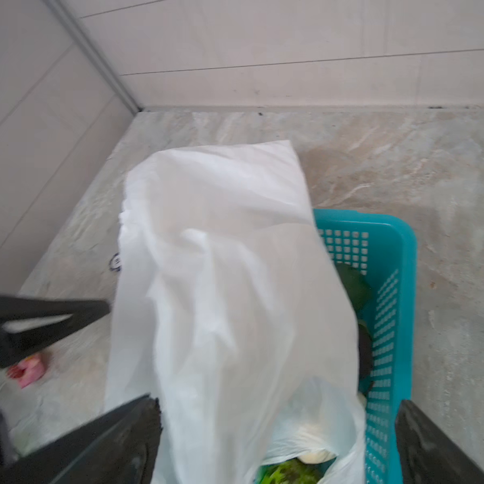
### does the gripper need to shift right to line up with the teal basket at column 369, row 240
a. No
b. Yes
b

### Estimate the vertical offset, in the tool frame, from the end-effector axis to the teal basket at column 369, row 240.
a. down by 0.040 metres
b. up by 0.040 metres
a

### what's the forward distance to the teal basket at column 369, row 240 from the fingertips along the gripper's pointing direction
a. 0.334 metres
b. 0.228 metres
b

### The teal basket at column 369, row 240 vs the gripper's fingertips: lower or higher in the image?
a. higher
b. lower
a

